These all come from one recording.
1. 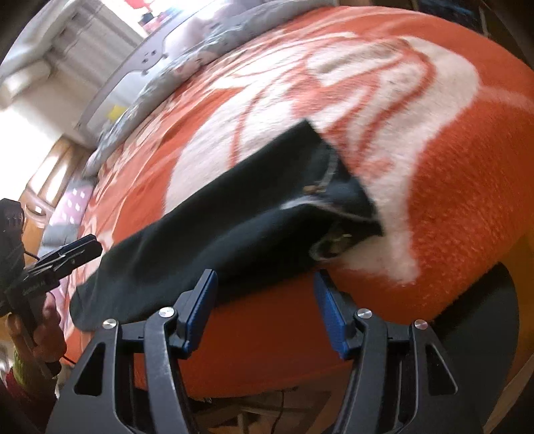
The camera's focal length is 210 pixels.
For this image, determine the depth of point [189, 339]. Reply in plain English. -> The camera is separated from point [189, 339] by 2.6 inches.
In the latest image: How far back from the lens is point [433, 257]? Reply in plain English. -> The scene depth at point [433, 257] is 3.9 inches.
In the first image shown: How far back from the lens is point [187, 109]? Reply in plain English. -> In camera coordinates, point [187, 109] has a depth of 20.8 inches.
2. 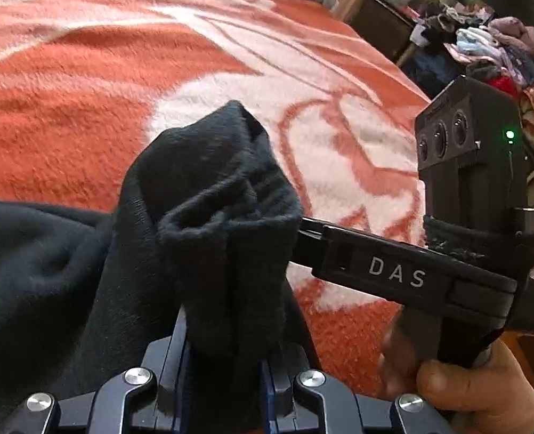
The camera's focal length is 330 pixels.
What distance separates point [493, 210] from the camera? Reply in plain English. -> Point [493, 210] lies at roughly 4.2 inches from the camera.
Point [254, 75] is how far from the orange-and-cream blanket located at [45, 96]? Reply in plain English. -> The segment joining the orange-and-cream blanket located at [45, 96] and point [254, 75] has a length of 11.3 inches.
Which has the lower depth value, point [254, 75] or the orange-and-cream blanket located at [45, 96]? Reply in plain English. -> Between point [254, 75] and the orange-and-cream blanket located at [45, 96], the lens is nearest to the orange-and-cream blanket located at [45, 96].
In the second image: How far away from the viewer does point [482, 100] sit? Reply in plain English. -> The camera is separated from point [482, 100] by 4.4 inches.
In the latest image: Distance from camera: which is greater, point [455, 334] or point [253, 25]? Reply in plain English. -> Comparing point [253, 25] and point [455, 334], the more distant object is point [253, 25].
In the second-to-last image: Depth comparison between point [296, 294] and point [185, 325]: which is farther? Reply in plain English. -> Comparing how far point [296, 294] and point [185, 325] are from the camera, the farther is point [296, 294].
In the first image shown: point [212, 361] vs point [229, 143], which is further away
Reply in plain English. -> For point [212, 361] versus point [229, 143], the deeper object is point [229, 143].
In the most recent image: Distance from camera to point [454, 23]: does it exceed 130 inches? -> nope
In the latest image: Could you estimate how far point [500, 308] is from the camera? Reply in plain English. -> Point [500, 308] sits 3.5 inches from the camera.
